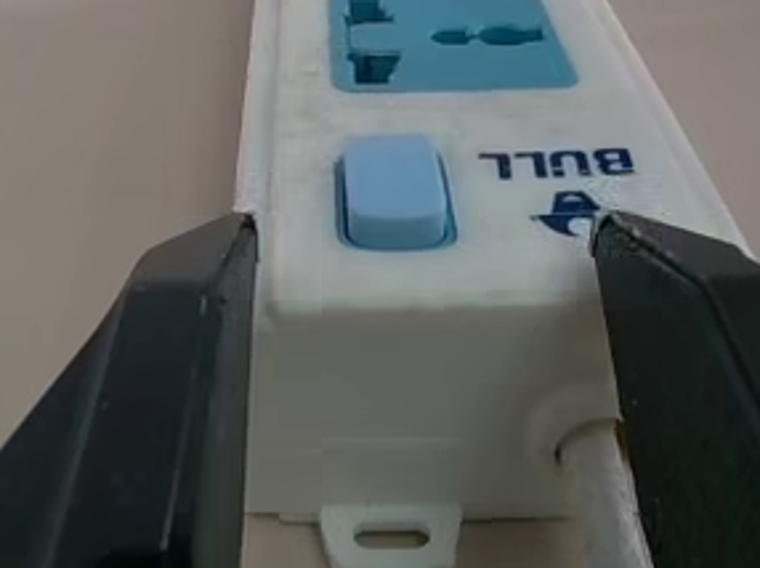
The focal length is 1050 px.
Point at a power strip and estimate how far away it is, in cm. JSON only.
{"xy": [455, 104], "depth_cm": 13.9}
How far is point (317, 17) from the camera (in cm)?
16.4
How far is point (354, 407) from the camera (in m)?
0.112
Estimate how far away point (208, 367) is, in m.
0.075
